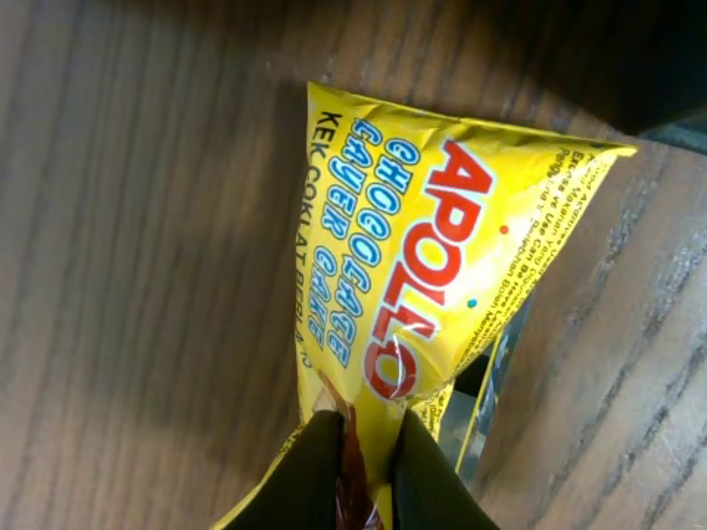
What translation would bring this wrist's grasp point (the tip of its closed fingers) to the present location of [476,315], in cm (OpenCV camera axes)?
(1.9, -2.5, -1.6)

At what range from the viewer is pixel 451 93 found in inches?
3.74

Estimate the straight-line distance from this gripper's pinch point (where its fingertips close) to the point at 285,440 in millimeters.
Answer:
32

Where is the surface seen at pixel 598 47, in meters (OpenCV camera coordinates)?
(0.045, -0.040, 0.086)

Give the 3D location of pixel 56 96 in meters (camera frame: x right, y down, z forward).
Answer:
(-0.075, -0.042, 0.121)

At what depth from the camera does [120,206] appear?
12.1cm

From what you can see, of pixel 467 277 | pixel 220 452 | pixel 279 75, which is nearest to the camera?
pixel 467 277

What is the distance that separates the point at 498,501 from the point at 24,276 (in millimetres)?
138

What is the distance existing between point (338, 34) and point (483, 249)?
0.184 feet

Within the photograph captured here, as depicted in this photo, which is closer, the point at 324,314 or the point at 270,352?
the point at 324,314

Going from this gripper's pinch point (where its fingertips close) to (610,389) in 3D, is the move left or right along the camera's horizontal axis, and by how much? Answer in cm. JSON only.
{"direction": "right", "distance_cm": 5.2}

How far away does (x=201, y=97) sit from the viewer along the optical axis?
0.110 metres

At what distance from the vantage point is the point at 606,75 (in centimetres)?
8.7

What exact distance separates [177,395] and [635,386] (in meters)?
0.109

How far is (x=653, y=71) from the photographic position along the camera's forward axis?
0.085 meters

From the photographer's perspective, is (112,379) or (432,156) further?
(112,379)

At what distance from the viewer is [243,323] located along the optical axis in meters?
0.117

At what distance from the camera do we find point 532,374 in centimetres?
10.0

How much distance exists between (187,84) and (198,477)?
101mm

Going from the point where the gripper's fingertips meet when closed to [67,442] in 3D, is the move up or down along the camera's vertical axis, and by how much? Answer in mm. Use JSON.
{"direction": "down", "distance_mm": 19}

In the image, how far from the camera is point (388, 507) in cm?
7.9

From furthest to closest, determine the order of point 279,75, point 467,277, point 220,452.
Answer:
point 220,452 → point 279,75 → point 467,277

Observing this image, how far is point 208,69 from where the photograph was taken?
10.8 centimetres

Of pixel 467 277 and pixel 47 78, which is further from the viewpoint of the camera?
pixel 47 78

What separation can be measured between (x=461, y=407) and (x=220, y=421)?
0.208 feet

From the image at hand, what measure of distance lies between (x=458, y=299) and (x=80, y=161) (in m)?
0.103

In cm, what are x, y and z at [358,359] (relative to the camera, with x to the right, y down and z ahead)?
(0.1, 1.6, 8.1)
